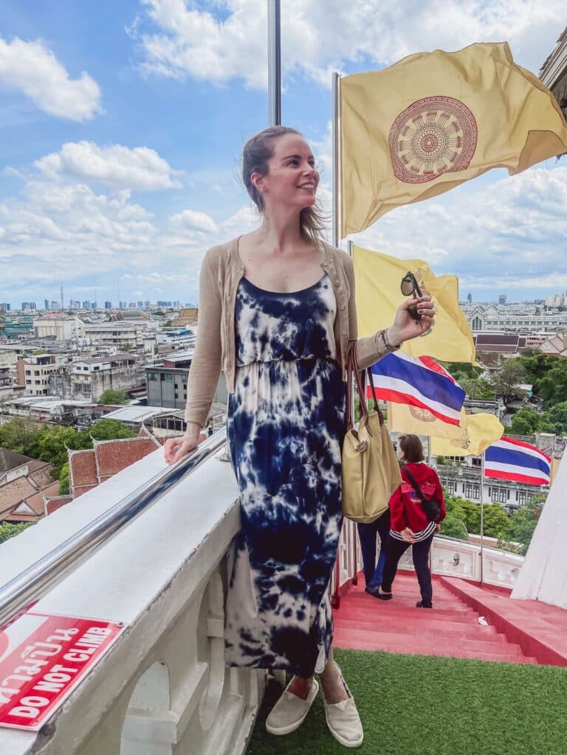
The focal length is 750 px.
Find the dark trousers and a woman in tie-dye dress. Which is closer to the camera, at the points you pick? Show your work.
Dark trousers: pixel (417, 562), depth: about 457.8 cm
Woman in tie-dye dress: pixel (283, 421), depth: about 187.5 cm
Depths: 187.5 < 457.8
Answer: woman in tie-dye dress
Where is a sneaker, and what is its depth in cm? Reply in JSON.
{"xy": [344, 719], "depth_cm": 211.1}
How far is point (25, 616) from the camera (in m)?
1.347
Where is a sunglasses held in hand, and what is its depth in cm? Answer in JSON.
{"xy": [413, 292], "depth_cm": 202.2}
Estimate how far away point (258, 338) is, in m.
1.896
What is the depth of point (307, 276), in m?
1.946
